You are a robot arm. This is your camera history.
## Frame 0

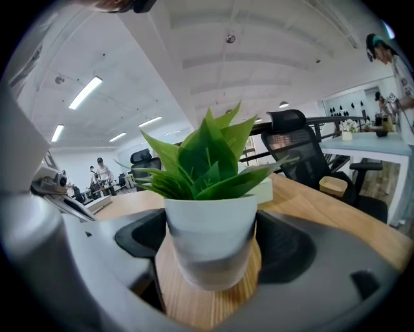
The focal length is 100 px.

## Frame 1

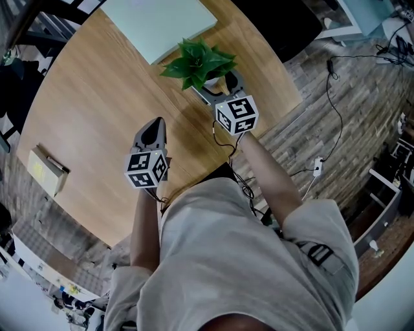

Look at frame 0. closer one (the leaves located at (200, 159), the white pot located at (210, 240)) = the white pot
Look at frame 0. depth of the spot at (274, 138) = 0.54 metres
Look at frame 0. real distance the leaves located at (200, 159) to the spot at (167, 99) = 5.17 metres
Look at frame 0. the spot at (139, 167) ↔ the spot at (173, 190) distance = 1.52 metres
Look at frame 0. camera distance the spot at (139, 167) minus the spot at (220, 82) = -2.15 metres
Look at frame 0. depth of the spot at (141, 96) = 2.95 metres
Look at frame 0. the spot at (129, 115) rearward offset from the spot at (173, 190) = 3.69 metres
